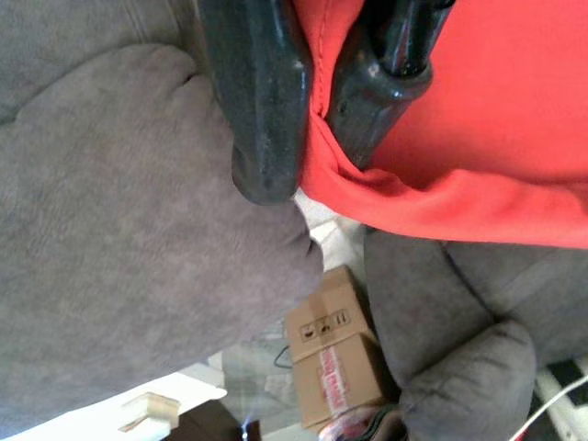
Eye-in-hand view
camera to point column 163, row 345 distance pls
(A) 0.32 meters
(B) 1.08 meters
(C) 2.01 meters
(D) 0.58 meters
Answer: (A)
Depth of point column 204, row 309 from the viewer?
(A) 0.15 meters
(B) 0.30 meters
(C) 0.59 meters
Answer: (B)
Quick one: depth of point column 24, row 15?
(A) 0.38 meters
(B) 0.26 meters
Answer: (B)
